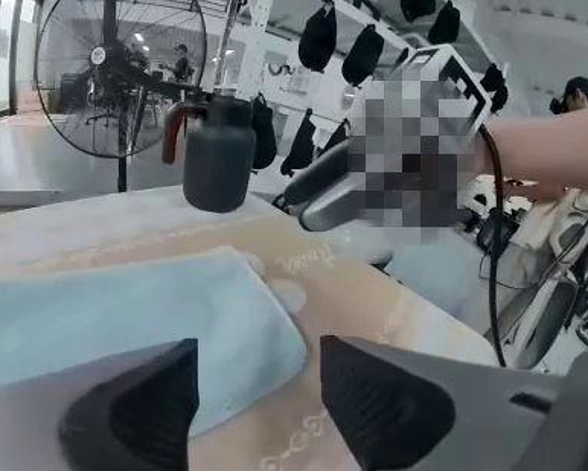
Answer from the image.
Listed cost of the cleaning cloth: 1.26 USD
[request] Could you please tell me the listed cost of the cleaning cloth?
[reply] 1.26 USD
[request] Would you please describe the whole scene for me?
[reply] Two dark-tipped gripper jaws reach over a table where a light blue cloth lies flat and a dark jug with a brown handle stands. An arm comes in from the right, with the area around the hand pixelated. Behind the table is a bright indoor space with a large spoked wheel, dark bags hanging on a white rack and people in the background.
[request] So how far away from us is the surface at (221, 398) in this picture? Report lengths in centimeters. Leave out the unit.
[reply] 16.8
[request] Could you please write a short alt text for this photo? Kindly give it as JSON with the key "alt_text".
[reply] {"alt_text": "Wrist-camera view of gripper jaws over a table with a light blue cloth and a dark jug, in a bright room with a large wheel and hanging black bags"}
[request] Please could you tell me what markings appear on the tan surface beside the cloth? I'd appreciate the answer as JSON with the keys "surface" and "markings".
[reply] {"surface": "tan table covering", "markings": "pale script-like lettering, rounded spots and decorative looping lines"}
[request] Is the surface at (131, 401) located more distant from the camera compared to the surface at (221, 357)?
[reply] no
